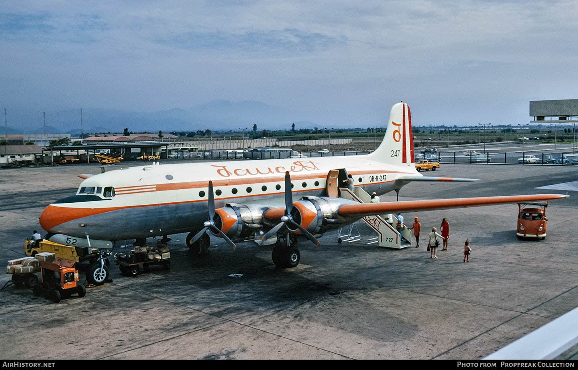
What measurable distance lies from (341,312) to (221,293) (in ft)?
14.9

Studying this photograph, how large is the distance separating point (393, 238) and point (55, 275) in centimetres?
1465

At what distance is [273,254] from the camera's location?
62.5 ft

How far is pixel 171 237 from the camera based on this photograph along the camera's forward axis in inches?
1035

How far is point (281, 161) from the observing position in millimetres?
23734

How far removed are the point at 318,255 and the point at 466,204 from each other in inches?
287

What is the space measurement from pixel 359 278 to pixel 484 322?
5349 mm

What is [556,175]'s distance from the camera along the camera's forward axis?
52.4 m

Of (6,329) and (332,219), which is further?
(332,219)

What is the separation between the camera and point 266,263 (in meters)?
20.0

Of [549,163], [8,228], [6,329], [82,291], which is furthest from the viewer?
[549,163]

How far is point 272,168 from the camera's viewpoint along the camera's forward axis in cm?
2269

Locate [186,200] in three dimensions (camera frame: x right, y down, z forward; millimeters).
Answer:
(-4466, 694, 19562)

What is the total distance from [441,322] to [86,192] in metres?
14.3

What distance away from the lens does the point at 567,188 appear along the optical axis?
4141 centimetres

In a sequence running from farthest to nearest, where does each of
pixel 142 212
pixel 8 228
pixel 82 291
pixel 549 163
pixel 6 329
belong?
1. pixel 549 163
2. pixel 8 228
3. pixel 142 212
4. pixel 82 291
5. pixel 6 329

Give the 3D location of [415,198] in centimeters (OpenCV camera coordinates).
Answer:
(1065, 114, 3784)

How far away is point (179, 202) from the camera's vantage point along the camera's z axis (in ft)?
63.6

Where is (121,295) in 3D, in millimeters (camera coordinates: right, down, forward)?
(-5864, 3886, 15766)

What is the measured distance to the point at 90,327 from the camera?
12.9 metres

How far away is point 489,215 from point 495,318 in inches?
735

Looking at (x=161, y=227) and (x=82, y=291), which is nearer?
(x=82, y=291)

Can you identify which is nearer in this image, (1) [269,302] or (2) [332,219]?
(1) [269,302]
